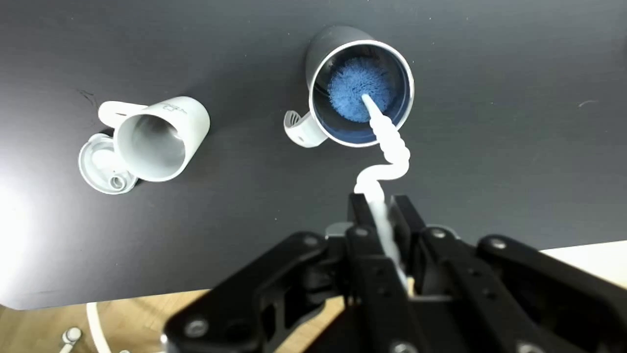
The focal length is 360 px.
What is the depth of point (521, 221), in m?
0.608
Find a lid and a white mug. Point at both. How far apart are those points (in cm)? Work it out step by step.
Lid: pixel (105, 174), depth ≈ 54.6 cm
White mug: pixel (162, 130), depth ≈ 51.0 cm
Difference in the image plane ≈ 11.9 cm
Depth difference = 54.6 - 51.0 = 3.6 cm
Distance = √(difference in the image plane² + depth difference²) = √(11.9² + 3.6²) = 12.4 cm
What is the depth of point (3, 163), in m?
0.550
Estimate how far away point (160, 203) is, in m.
0.584
